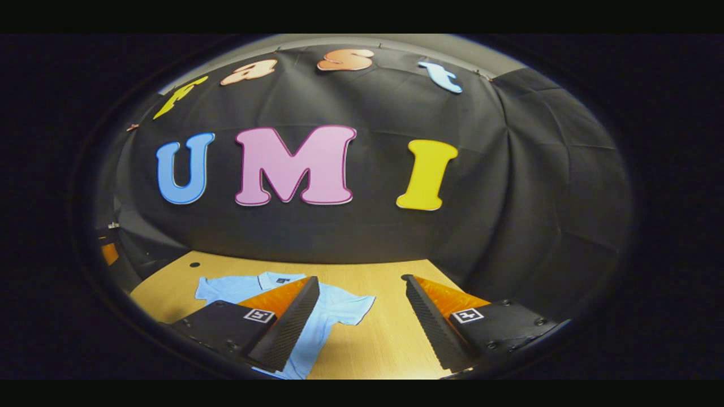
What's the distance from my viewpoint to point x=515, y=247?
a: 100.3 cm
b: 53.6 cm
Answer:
b
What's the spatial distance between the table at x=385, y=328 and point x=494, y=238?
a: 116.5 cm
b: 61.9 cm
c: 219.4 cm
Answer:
b
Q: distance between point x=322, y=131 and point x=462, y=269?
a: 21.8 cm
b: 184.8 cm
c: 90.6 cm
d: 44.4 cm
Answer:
c
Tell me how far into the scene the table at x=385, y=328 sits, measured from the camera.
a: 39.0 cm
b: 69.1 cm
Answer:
a
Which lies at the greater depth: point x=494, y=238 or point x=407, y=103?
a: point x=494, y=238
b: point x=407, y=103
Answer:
a
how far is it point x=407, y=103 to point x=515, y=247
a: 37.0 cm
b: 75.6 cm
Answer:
b
